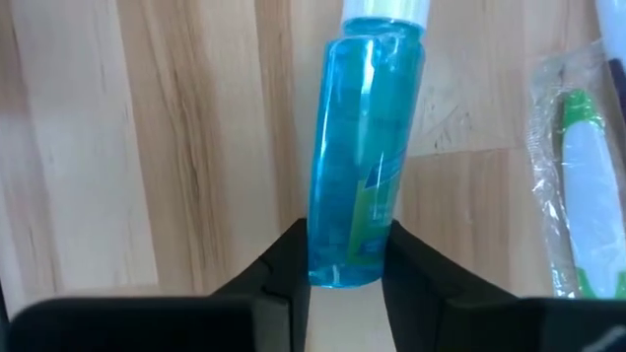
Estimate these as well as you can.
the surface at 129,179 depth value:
9.8cm
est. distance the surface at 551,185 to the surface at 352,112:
7.4cm
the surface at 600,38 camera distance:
9.7cm
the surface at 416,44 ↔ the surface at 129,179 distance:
9.0cm
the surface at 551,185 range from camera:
10.2cm
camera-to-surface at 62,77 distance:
9.5cm
